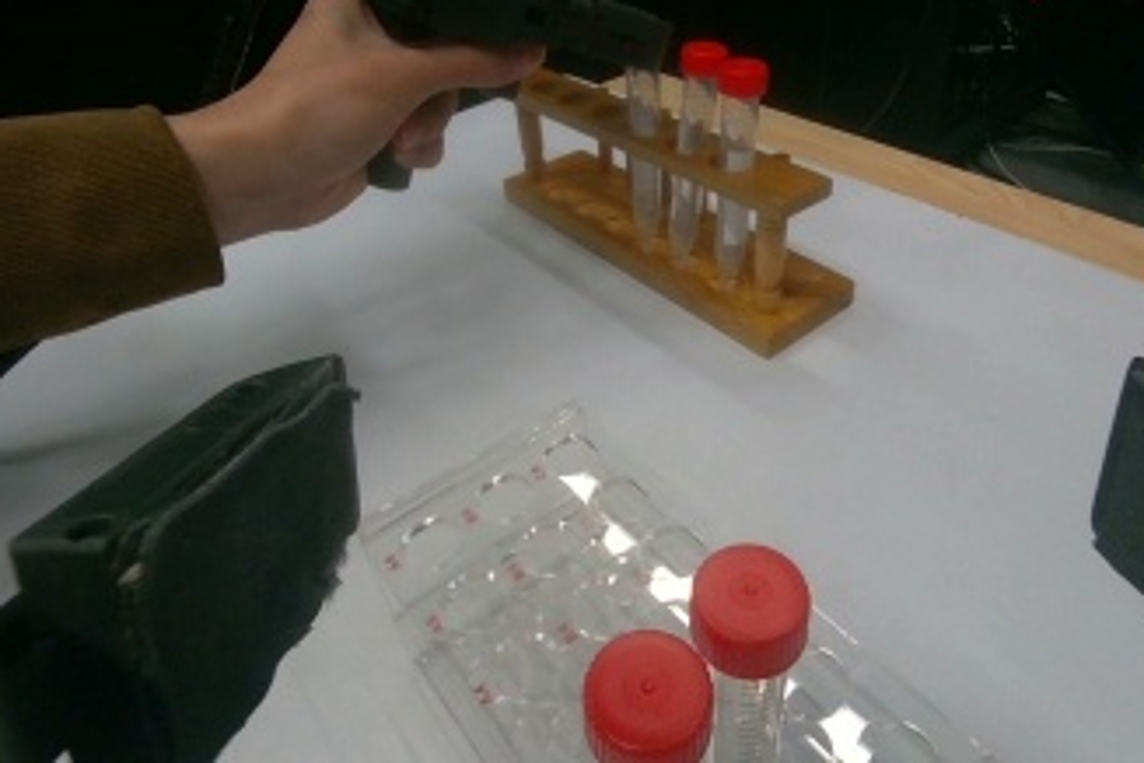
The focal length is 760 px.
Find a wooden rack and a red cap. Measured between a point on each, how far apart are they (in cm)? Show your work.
Wooden rack: pixel (572, 190), depth ≈ 49.8 cm
Red cap: pixel (648, 687), depth ≈ 11.9 cm
Offset in the image plane ≈ 16.1 cm
Depth offset = 49.8 − 11.9 = 37.9 cm
Distance = √(offset in the image plane² + depth offset²) = √(16.1² + 37.9²) = 41.2 cm
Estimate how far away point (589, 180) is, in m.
0.505
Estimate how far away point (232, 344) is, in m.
0.409
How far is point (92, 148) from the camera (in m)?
0.275
